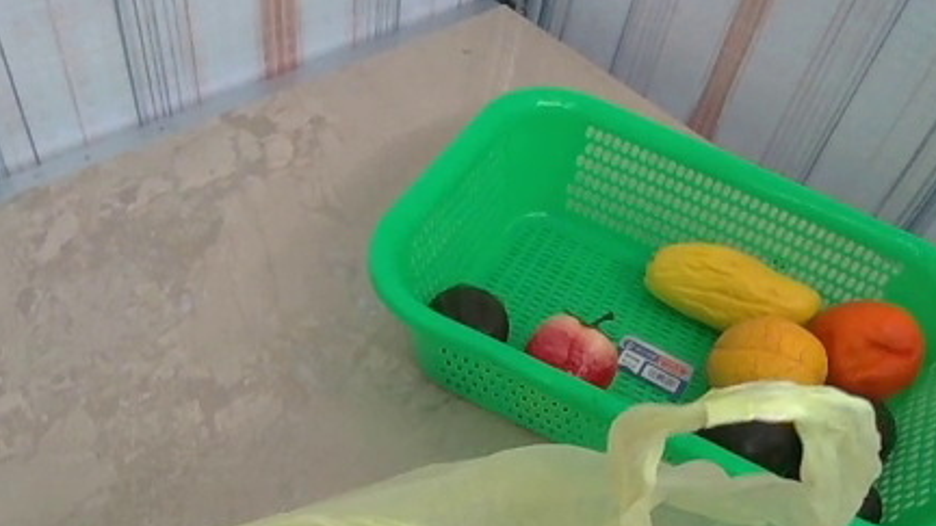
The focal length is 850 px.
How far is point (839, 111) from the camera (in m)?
0.754
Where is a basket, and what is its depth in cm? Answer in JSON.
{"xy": [473, 182], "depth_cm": 57.0}
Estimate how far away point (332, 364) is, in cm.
55.3
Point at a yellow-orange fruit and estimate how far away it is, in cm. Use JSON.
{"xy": [768, 353], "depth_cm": 54.0}
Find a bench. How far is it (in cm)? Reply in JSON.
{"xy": [148, 334], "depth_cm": 54.0}
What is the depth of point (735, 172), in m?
0.603
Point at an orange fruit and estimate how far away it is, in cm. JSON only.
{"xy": [869, 345], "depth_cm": 56.4}
